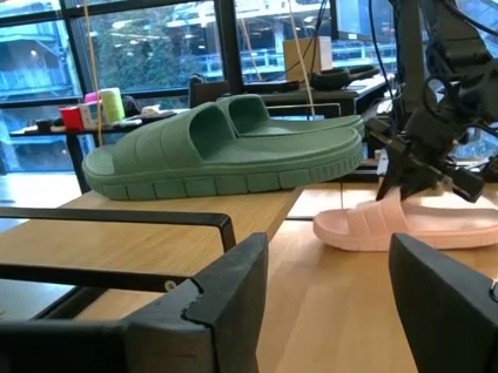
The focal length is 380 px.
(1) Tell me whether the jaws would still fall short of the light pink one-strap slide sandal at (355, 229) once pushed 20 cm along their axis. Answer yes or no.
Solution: Yes
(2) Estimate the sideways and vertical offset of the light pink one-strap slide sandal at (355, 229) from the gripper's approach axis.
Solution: 0.064 m right, 0.168 m down
